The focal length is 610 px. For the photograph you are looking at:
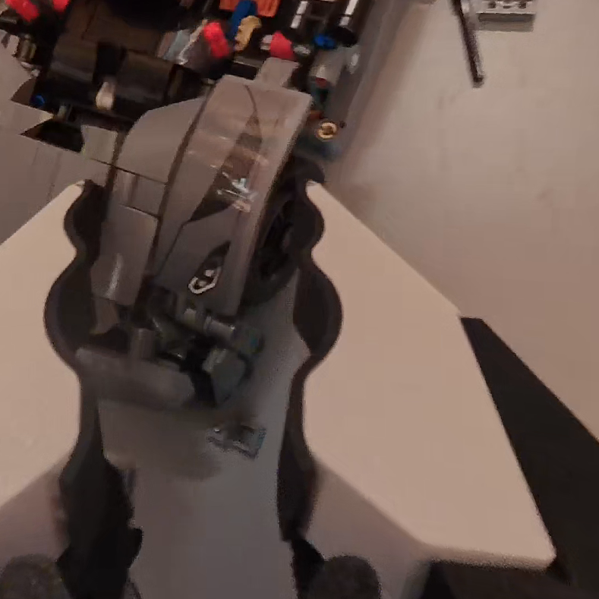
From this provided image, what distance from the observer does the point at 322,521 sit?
0.253 feet

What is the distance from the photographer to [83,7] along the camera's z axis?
152 mm

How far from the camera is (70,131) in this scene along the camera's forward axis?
5.80 inches

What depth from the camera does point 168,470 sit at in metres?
0.18
